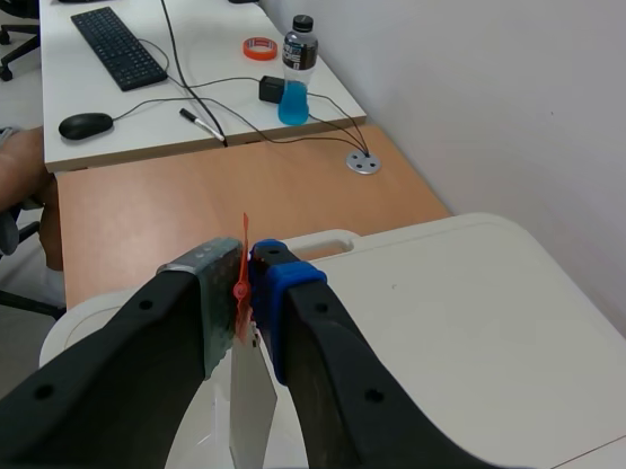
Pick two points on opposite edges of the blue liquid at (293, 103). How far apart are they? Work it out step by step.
Real size ~ 9.0 cm
Opposite edges: (293, 81), (293, 124)
Size in the image = 124 - 81 = 43 px
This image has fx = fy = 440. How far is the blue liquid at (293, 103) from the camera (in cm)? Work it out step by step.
Depth = focal length * real size / size in the image = 440 * 9.0 / 43 = 92.1 cm
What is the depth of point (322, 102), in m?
1.031
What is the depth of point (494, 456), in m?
0.370
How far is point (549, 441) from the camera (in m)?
0.381
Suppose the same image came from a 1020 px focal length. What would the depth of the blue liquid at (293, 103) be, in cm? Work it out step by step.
Depth = focal length * real size / size in the image = 1020 * 9.0 / 43 = 213.5 cm
